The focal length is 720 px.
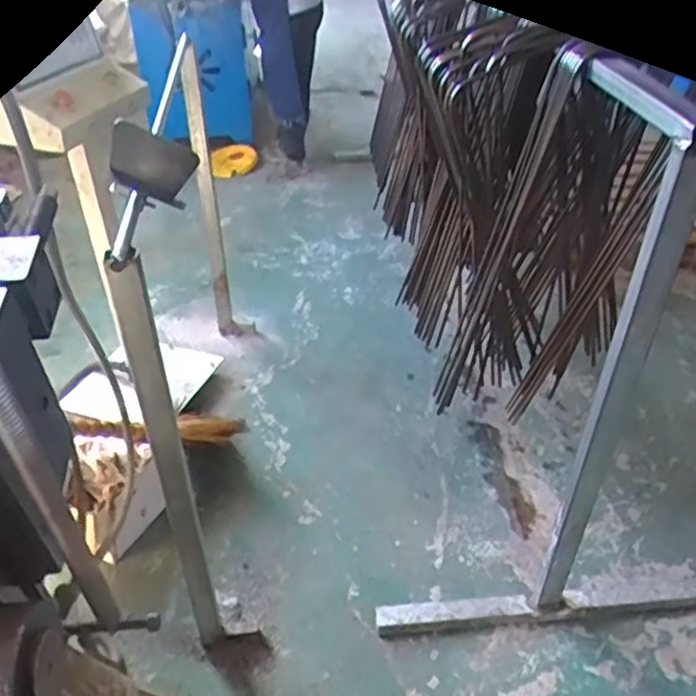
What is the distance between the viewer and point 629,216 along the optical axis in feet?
5.299

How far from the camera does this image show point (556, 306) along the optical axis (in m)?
2.456

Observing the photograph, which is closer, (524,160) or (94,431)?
(524,160)

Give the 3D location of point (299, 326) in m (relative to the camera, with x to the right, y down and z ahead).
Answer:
(-0.179, -0.080, 2.662)

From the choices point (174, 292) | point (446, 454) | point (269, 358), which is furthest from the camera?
point (174, 292)

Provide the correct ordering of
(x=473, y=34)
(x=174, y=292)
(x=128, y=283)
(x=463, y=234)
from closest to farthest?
(x=128, y=283), (x=473, y=34), (x=463, y=234), (x=174, y=292)

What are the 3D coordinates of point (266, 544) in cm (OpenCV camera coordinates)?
(-21.7, 52.1, 190.6)

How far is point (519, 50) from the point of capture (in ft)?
4.241

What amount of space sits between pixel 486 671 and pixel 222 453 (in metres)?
0.888

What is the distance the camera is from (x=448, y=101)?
1717 millimetres

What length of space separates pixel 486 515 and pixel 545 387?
0.434 meters

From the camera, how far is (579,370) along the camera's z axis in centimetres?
209.3

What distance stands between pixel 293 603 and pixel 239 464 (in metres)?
0.448

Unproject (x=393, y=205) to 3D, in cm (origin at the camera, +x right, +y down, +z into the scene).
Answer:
(15.4, -48.4, 243.2)

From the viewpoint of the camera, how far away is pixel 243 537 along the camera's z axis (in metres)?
1.905

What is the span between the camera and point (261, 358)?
8.278 feet

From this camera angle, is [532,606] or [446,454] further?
[446,454]

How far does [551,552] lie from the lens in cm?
163.0

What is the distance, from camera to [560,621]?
169.0 cm

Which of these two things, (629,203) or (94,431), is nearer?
(629,203)

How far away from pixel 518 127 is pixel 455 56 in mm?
319

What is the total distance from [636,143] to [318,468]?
1311 millimetres

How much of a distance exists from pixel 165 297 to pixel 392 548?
1.459 metres
